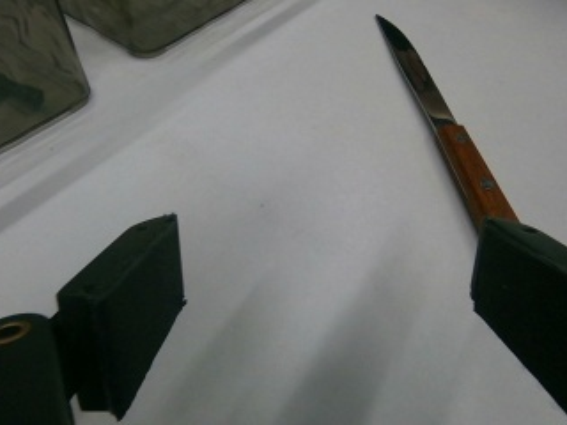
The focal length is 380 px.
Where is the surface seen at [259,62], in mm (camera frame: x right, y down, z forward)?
(-12, -78, 200)

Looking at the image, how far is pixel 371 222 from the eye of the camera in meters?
0.15

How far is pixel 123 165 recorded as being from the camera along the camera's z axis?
0.15m

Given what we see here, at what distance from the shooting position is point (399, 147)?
6.89 inches

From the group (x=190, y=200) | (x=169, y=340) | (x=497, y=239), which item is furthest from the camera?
(x=190, y=200)

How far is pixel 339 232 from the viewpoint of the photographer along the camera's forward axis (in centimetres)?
14.6

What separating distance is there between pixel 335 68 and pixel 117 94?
11.0cm

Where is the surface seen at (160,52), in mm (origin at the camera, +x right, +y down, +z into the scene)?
(-62, -82, 196)

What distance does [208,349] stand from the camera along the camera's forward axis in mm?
117

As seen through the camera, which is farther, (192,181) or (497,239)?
(192,181)

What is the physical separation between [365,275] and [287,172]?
2.10 inches

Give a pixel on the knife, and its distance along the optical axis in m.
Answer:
(450,140), 0.168 m

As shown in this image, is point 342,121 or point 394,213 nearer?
point 394,213

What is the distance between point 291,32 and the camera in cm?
22.0

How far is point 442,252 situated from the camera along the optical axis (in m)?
0.14

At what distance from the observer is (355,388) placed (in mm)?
115

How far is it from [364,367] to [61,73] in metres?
0.16

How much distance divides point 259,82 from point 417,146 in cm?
8.3
